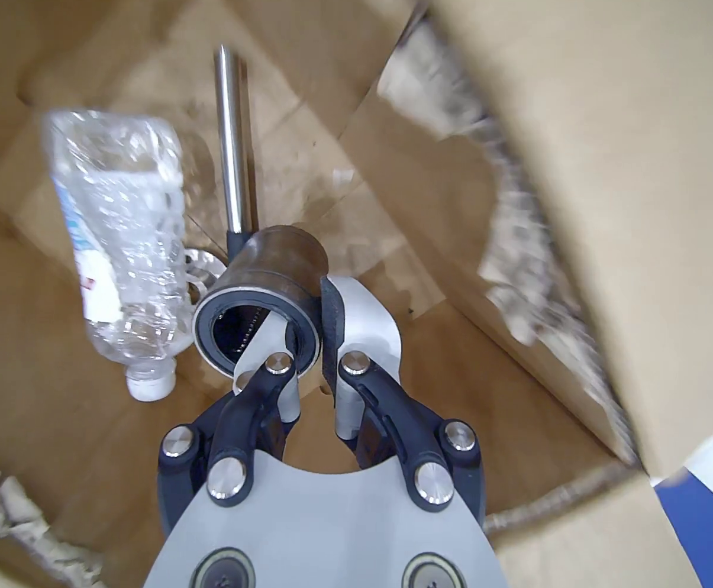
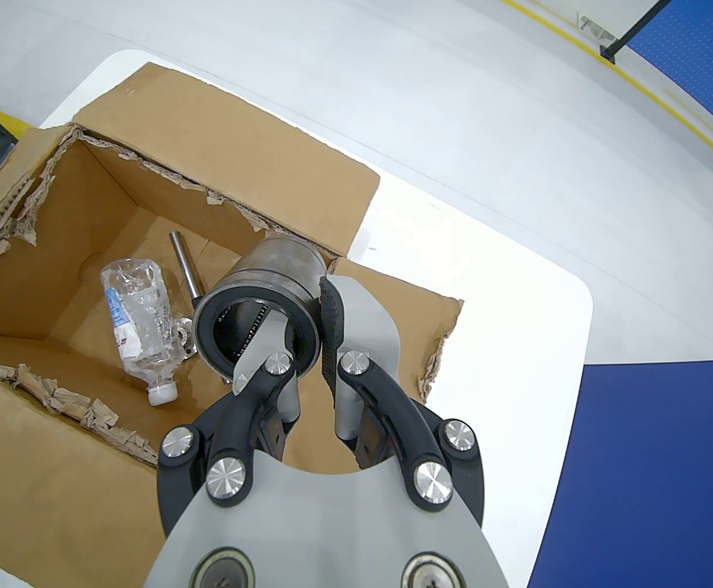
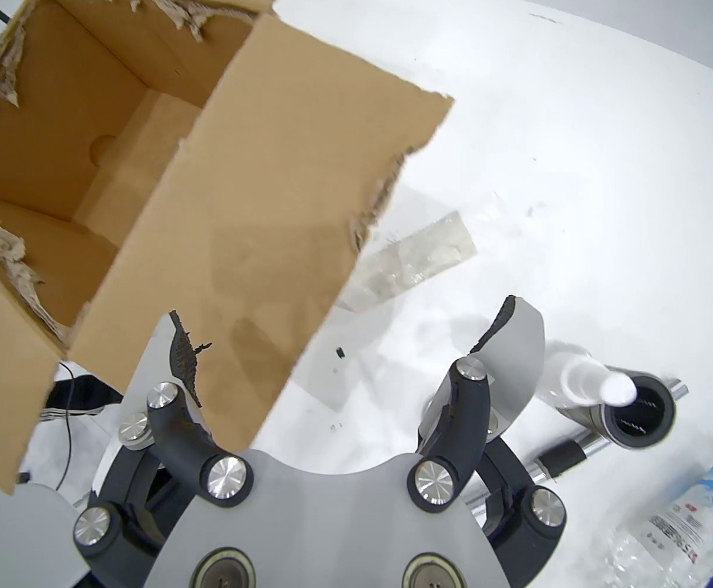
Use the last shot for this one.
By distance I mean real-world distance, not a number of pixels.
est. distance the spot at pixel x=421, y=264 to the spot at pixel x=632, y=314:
19 centimetres.
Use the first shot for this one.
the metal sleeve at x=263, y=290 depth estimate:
10 centimetres.
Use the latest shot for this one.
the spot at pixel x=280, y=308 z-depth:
14 centimetres.
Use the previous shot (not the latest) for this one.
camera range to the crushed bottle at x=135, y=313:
31 centimetres.
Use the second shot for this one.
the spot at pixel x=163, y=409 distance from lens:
31 centimetres.
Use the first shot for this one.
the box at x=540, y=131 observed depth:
5 centimetres.
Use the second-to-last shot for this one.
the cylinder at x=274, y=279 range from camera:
11 centimetres.
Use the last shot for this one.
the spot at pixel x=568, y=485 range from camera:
24 centimetres.
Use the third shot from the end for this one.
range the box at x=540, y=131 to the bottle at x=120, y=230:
18 centimetres.
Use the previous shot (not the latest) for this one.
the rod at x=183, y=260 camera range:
37 centimetres.
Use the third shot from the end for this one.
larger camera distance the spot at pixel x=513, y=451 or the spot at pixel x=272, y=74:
The spot at pixel x=272, y=74.
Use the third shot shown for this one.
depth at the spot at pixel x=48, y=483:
106 centimetres.
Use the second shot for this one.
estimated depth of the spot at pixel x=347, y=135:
125 centimetres.
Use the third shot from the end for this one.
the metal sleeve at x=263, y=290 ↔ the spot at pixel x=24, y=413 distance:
15 centimetres.
